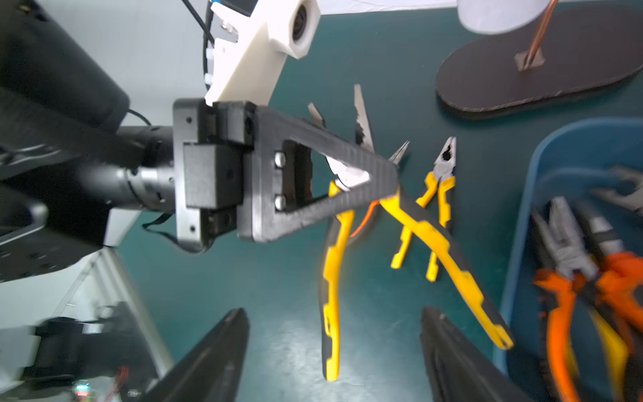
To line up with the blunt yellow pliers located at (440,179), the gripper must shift right.
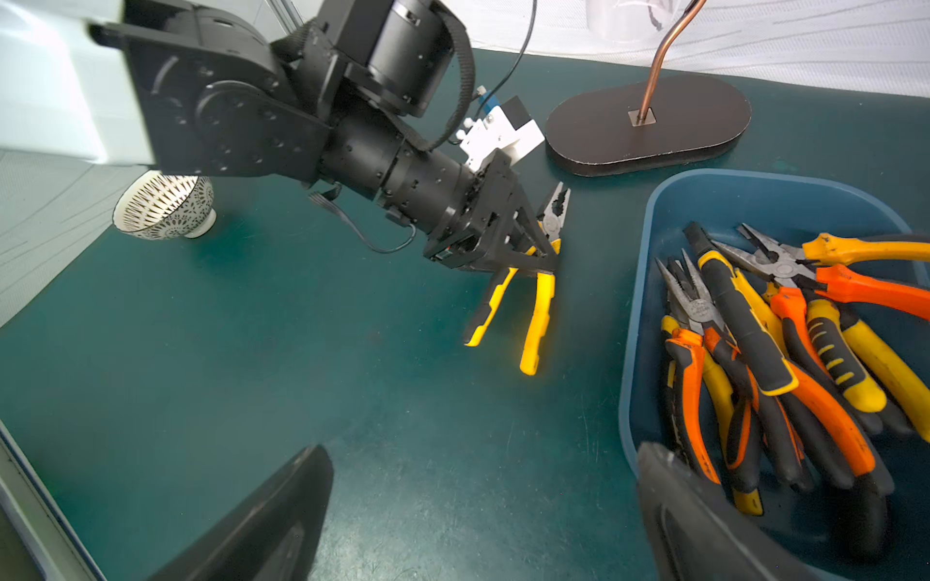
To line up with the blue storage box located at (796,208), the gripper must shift right.
